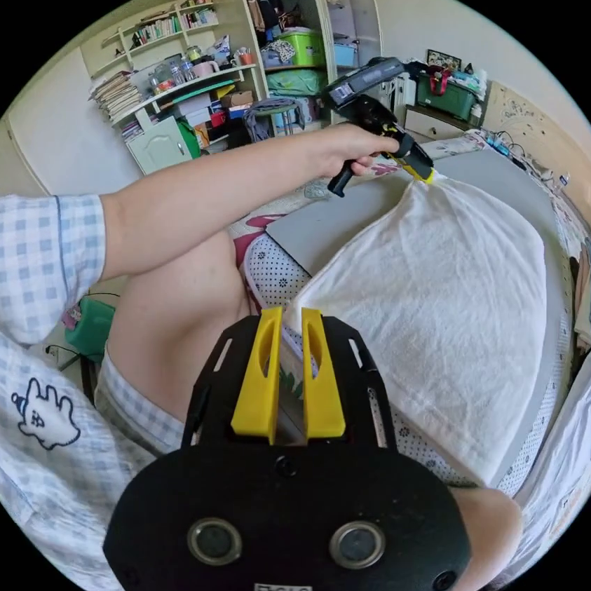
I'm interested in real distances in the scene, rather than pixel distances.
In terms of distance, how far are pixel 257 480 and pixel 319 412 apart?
0.104ft

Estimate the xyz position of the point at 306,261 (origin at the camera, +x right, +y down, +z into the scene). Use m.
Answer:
(0.016, -0.052, 0.306)

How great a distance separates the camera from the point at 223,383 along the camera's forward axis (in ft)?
0.23

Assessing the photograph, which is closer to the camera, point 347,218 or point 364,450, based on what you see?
point 364,450

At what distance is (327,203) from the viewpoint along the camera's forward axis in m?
0.39

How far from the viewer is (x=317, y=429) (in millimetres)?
56

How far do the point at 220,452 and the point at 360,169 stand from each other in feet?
1.19

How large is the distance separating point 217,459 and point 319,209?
40.8 cm

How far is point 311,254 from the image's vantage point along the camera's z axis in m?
0.31

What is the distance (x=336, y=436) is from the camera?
0.178 ft

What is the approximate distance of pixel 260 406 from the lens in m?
0.06

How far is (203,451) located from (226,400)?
0.89 inches

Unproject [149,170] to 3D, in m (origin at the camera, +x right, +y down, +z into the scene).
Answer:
(-1.312, -1.188, 1.354)

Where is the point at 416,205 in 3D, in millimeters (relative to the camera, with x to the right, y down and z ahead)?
(242, -188, 344)

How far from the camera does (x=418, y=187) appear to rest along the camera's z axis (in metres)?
0.37

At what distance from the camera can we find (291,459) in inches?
1.69

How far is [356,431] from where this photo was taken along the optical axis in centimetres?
5.5

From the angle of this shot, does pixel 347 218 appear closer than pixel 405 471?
No
